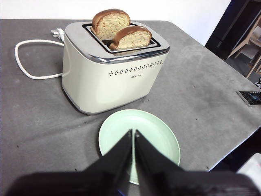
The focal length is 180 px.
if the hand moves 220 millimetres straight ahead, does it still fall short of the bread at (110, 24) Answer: Yep
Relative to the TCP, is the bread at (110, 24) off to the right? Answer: Nope
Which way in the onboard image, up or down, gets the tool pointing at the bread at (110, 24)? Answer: Up, in the image.
